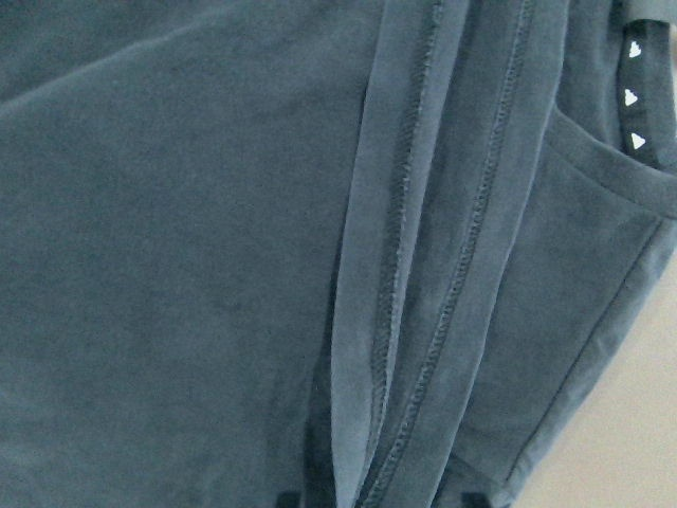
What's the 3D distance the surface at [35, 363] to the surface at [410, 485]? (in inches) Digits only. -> 5.5
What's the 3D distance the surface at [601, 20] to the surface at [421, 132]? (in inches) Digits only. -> 3.8
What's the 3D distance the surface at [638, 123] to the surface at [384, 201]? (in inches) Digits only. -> 4.6
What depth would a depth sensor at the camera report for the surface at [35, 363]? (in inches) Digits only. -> 6.3
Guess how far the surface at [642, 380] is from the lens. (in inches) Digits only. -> 8.2
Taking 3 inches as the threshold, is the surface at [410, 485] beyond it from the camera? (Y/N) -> Y.
